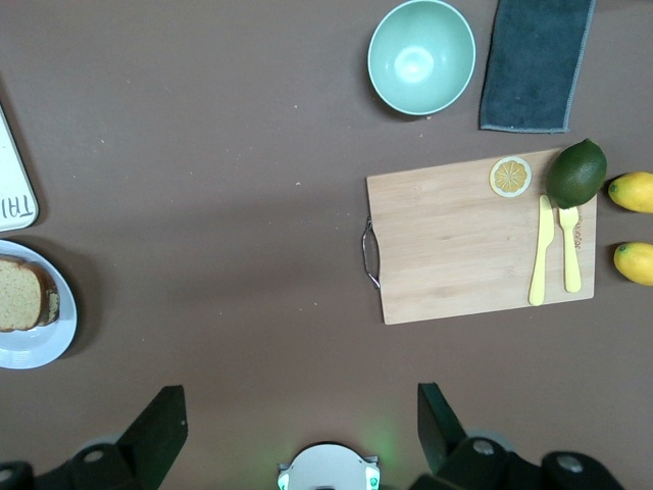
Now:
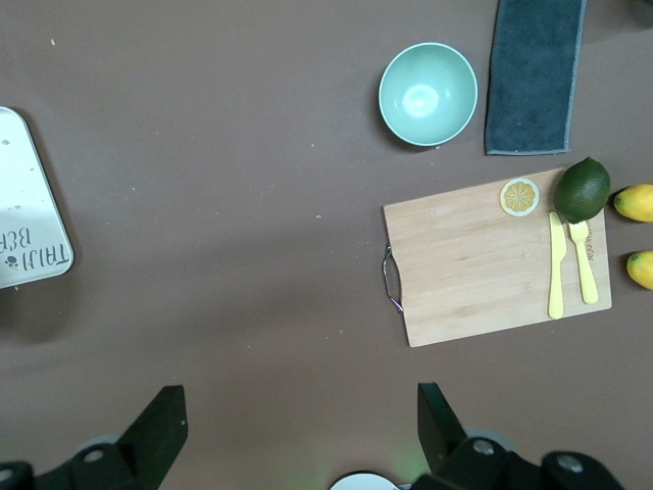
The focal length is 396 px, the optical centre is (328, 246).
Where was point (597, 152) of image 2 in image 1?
[597, 134]
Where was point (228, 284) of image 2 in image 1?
[200, 248]
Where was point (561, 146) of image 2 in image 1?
[560, 125]
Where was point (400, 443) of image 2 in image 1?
[368, 418]
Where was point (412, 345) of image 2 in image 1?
[387, 322]
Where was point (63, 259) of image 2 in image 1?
[27, 212]
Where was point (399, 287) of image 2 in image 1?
[378, 263]
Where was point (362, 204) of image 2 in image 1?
[345, 173]
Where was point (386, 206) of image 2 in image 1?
[369, 177]
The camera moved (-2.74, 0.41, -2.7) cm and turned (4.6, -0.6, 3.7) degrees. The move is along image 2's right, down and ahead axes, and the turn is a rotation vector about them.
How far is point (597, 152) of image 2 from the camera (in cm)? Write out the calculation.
In image 1: (597, 134)
Lens distortion: small
Corrected for the turn = (597, 134) rotated by (-4.6, 0.6, -3.7) degrees = (591, 150)
Parallax in x = 591 - 597 = -6 px, too small to triangulate
Depth ~ 58.9 cm
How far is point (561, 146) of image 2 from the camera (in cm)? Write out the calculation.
In image 1: (560, 125)
Lens distortion: small
Corrected for the turn = (560, 125) rotated by (-4.6, 0.6, -3.7) degrees = (553, 144)
Parallax in x = 553 - 561 = -8 px, too small to triangulate
Depth ~ 58.4 cm
